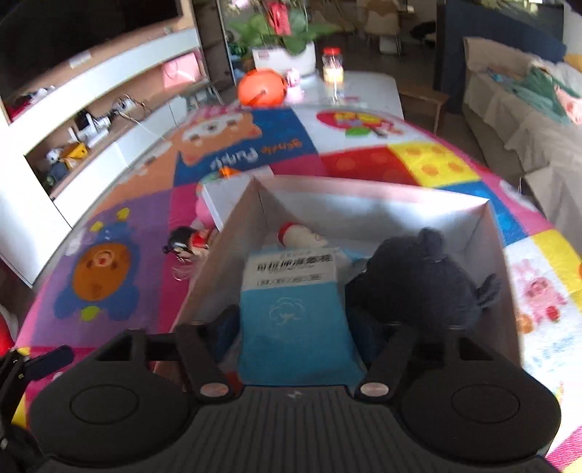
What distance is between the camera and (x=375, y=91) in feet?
2.760

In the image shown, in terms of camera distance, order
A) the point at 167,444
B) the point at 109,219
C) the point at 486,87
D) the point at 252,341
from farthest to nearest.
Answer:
the point at 486,87 > the point at 109,219 > the point at 252,341 > the point at 167,444

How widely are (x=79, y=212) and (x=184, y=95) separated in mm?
1223

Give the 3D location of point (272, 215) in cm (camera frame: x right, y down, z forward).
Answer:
(-1.9, -2.6, 23.4)

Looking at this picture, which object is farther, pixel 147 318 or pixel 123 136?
pixel 123 136

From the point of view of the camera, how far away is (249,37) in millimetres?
843

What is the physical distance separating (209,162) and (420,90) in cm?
158.2

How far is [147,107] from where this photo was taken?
162.5 cm

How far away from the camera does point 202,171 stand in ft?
1.101

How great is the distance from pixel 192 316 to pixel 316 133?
0.313 meters

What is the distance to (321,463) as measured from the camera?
36 mm

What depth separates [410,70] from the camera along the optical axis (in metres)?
2.323

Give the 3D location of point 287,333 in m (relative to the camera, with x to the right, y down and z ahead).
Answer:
(-0.003, 0.038, 0.115)

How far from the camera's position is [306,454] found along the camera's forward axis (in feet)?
0.127

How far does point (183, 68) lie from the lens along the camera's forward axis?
1.790 meters

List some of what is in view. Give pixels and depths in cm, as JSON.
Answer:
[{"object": "dark plush", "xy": [424, 280], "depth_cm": 14.1}, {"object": "blue packet", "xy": [297, 328], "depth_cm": 11.5}]

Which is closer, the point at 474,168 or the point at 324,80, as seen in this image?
the point at 474,168

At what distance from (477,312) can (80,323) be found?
0.347 m
